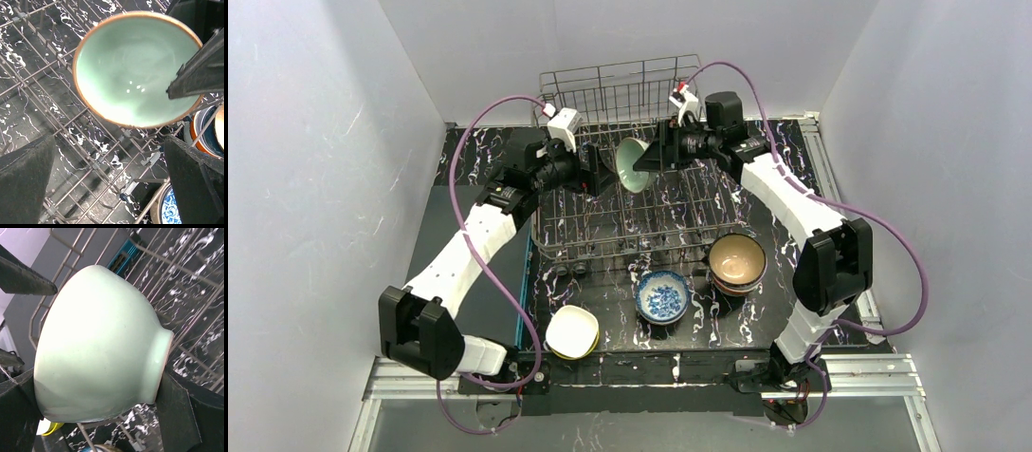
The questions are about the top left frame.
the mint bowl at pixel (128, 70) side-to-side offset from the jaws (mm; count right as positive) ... 18
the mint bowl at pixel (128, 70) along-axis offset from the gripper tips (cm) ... 7.4
